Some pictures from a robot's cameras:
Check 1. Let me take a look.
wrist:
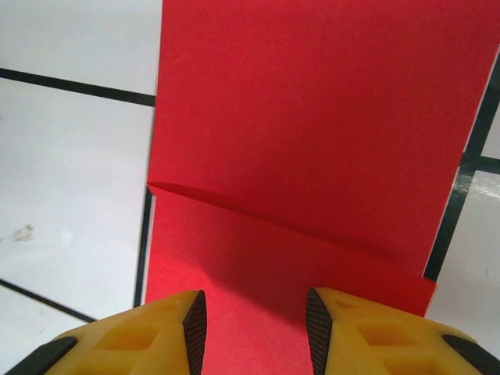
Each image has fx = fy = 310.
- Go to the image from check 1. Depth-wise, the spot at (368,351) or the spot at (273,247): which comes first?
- the spot at (368,351)
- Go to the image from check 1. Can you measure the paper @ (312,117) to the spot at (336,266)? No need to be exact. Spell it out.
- forty-eight millimetres
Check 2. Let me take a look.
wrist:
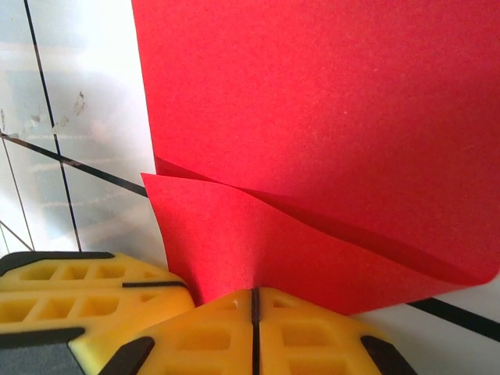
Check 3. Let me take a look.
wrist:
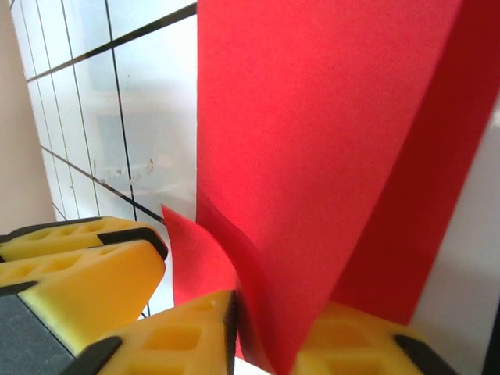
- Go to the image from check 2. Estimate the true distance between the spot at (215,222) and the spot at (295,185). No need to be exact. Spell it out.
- thirty-two millimetres
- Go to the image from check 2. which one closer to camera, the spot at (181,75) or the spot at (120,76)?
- the spot at (181,75)
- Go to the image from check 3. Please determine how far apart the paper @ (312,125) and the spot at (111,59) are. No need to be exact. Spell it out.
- one hundred sixty-six millimetres
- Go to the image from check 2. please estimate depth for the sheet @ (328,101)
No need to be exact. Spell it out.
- sixty-three millimetres
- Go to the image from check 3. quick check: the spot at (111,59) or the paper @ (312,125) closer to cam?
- the paper @ (312,125)
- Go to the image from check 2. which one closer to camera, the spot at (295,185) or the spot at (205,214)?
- the spot at (295,185)
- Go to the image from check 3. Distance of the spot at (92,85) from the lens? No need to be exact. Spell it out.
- two hundred twenty-six millimetres
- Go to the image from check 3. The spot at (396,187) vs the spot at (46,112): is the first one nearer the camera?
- yes
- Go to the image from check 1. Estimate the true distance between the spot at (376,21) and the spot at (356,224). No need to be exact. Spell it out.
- fifty-nine millimetres
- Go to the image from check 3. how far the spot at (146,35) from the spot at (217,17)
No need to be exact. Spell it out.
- sixty-six millimetres
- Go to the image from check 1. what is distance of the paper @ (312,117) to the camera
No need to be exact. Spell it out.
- ninety-five millimetres
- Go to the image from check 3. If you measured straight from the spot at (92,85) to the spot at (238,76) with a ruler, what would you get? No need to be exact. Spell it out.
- one hundred seventy-eight millimetres
